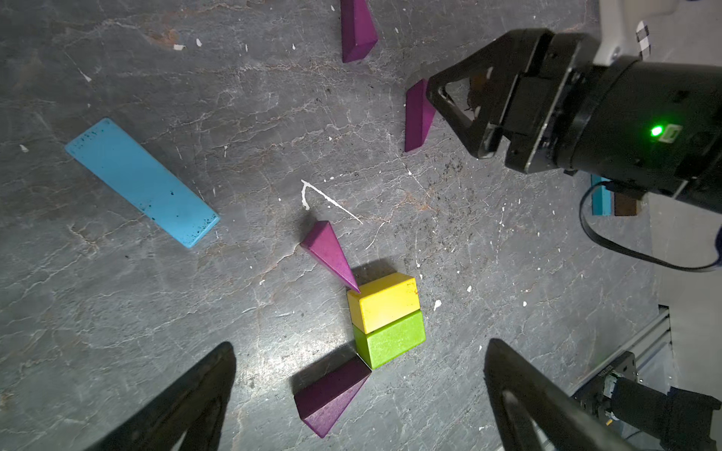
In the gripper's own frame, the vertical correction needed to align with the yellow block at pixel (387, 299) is 7.4 cm down.
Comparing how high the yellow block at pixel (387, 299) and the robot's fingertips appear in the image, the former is higher.
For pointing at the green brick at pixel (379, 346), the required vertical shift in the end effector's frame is down.
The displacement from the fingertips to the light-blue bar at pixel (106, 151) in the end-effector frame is 15.6 cm to the left, 5.1 cm up and 9.2 cm forward.
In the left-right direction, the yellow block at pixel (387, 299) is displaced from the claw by 2.4 cm to the right.
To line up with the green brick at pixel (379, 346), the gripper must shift right.
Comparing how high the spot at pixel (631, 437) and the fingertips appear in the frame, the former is lower.
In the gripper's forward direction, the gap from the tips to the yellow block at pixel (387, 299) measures 10.4 cm.
